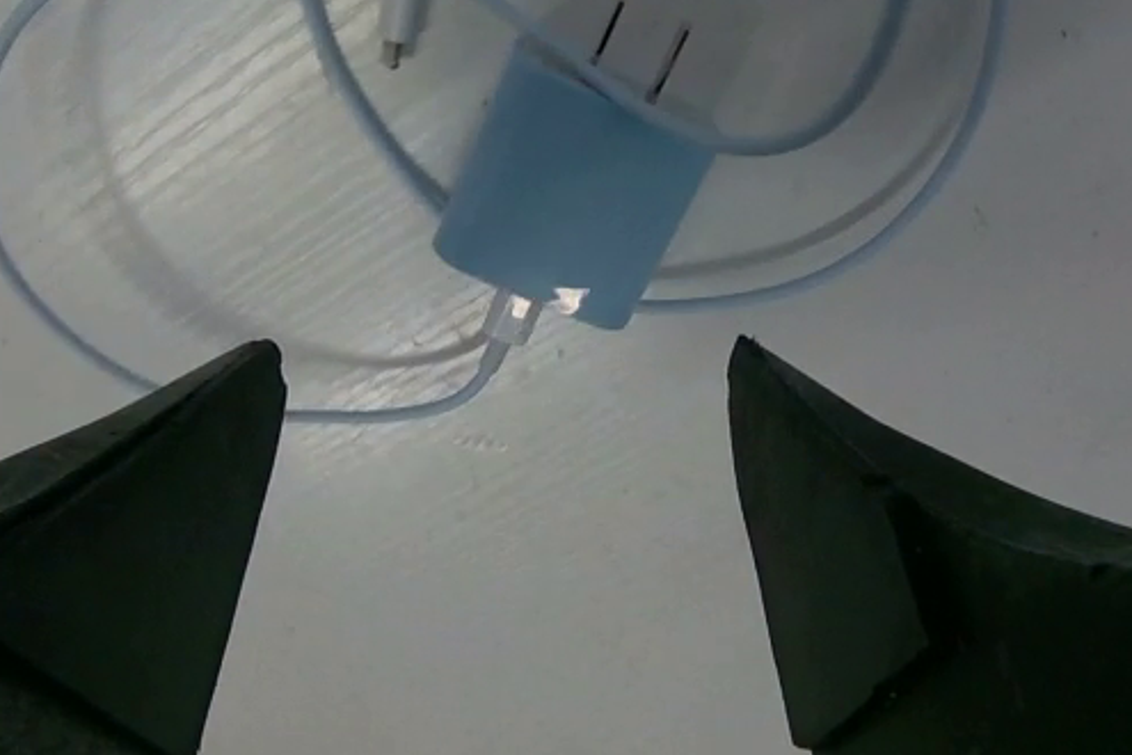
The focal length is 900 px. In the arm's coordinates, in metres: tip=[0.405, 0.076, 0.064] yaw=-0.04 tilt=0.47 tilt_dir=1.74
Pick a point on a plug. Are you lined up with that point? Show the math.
Plug: pixel (572, 191)
Going straight down, the gripper lands at: (520, 299)
Error right in the picture ≈ 0.010 m
Error up in the picture ≈ 0.022 m
Picture right, in the arm's axes = (cos(yaw), sin(yaw)) = (cos(-0.04), sin(-0.04)) = (0.999, -0.040)
Picture up, in the arm's axes = (-sin(yaw), cos(yaw)) = (0.040, 0.999)
Move = error right × picture right + error up × picture up = 0.010 × (0.999, -0.040) + 0.022 × (0.040, 0.999) = (0.011, 0.022) m
New position = tip + move = (0.405, 0.076) + (0.011, 0.022) = (0.416, 0.098) m
Length of the move = √(0.011² + 0.022²) = 0.025 m
Lined up (within 0.02 m)? 0.025 ≥ 0.02, so no
